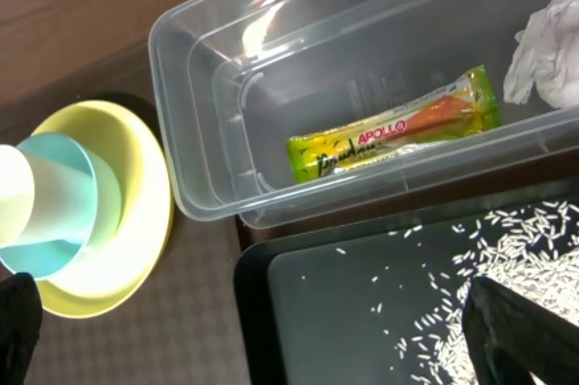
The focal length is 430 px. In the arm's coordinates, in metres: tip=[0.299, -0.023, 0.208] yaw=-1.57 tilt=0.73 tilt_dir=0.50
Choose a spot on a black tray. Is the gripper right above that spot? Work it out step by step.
Black tray: at (319, 348)
Where the gripper would land: (372, 265)
Gap right in the picture: about -0.037 m
Gap up in the picture: about -0.056 m
Picture right, in the arm's axes = (cos(yaw), sin(yaw)) = (cos(-1.57), sin(-1.57)) = (0.001, -1.000)
Picture up, in the arm's axes = (-sin(yaw), cos(yaw)) = (1.000, 0.001)
Move = gap right * picture right + gap up * picture up = -0.037 * (0.001, -1.000) + (-0.056) * (1.000, 0.001) = (-0.056, 0.037) m
Goal = tip + move = (0.299, -0.023) + (-0.056, 0.037) = (0.243, 0.014) m
Length of the move = sqrt((-0.056)^2 + 0.037^2) = 0.067 m
Lined up (within 0.02 m)? 0.067 >= 0.02, so no
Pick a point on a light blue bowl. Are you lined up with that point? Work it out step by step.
Light blue bowl: at (40, 258)
Where the gripper would land: (372, 265)
Gap right in the picture: about -0.264 m
Gap up in the picture: about 0.000 m
Picture right, in the arm's axes = (cos(yaw), sin(yaw)) = (cos(-1.57), sin(-1.57)) = (0.001, -1.000)
Picture up, in the arm's axes = (-sin(yaw), cos(yaw)) = (1.000, 0.001)
Move = gap right * picture right + gap up * picture up = -0.264 * (0.001, -1.000) + 0.000 * (1.000, 0.001) = (0.000, 0.264) m
Goal = tip + move = (0.299, -0.023) + (0.000, 0.264) = (0.299, 0.241) m
Length of the move = sqrt(0.000^2 + 0.264^2) = 0.264 m
Lined up (within 0.02 m)? 0.264 >= 0.02, so no
